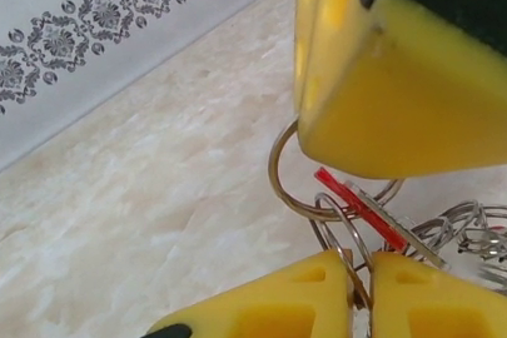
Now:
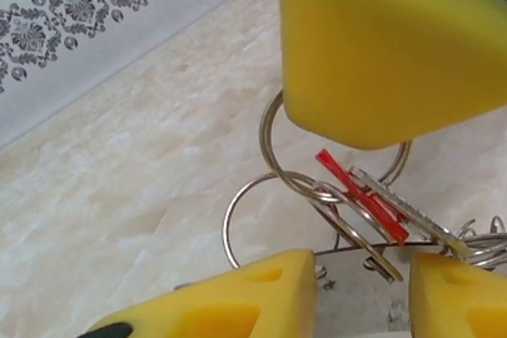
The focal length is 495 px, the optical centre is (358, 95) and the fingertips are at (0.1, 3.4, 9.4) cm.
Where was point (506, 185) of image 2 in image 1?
out of view
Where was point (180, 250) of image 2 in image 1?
[210, 246]
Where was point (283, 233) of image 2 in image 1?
[305, 231]
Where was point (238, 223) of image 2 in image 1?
[263, 222]
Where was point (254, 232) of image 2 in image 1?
[278, 230]
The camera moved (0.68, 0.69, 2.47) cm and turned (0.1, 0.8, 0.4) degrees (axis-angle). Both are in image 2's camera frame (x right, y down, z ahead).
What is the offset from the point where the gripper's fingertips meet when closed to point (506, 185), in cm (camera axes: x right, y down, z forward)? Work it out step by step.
Same point in image 1: out of view, so can't triangulate
Depth ≈ 28.1 cm
Right of the camera = (x − centre x) × depth / focal length = (506 − 358) × 28.1 / 495 = 8.4 cm
Down from the camera = (y − centre y) × depth / focal length = (185 − 95) × 28.1 / 495 = 5.1 cm
Offset = (right, down, depth) − fingertips = (8.4, 5.1, 28.1) − (0.1, 3.4, 9.4) = (8.3, 1.7, 18.7) cm
Between the fingers? no
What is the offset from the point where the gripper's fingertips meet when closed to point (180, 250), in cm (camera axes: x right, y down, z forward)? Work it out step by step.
Same point in image 1: (210, 246)
Lens distortion: small
Corrected for the turn = (210, 246) rotated by (-0.1, -0.8, -0.4) degrees = (203, 249)
Disparity in x = 203 − 180 = 23 px
Pixels from centre = 203 − 358 = -155 px
Depth = (focal length × move right − pixels from centre × move ahead) / disparity = (495 × 0.68 − (-155) × 2.47) / 23 = (336.6 − (-382.85)) / 23 = 719.45 / 23 = 31.3 cm
Right of the camera = (x − centre x) × depth / focal length = (180 − 358) × 31.3 / 495 = -11.3 cm
Down from the camera = (y − centre y) × depth / focal length = (250 − 95) × 31.3 / 495 = 9.8 cm
Offset = (right, down, depth) − fingertips = (-11.3, 9.8, 31.3) − (0.1, 3.4, 9.4) = (-11.4, 6.4, 21.9) cm
Between the fingers? no
